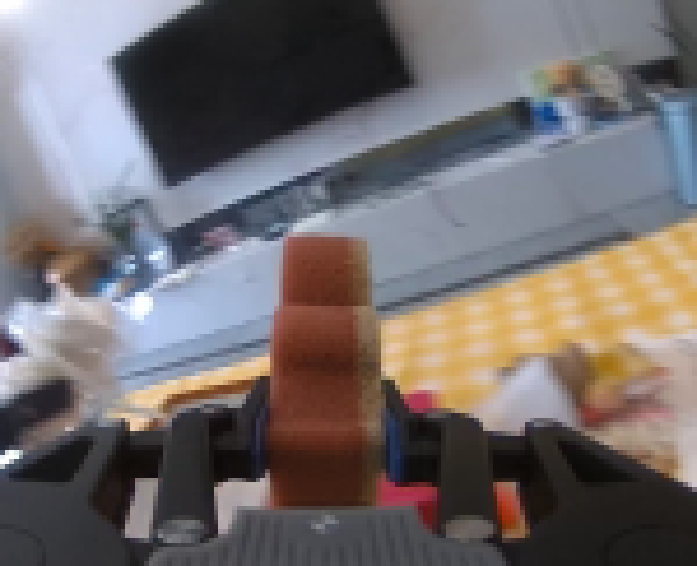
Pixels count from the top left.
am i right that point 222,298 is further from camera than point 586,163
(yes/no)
yes

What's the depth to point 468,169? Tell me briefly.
Around 1.67 m.

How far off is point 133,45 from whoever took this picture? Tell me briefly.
Close to 1.66 m.

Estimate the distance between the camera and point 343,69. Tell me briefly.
Approximately 1.63 m.

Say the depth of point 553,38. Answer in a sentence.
That's 1.54 m.

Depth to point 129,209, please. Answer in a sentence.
Its depth is about 1.98 m.

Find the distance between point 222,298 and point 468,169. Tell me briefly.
Around 1.08 m, point to point.

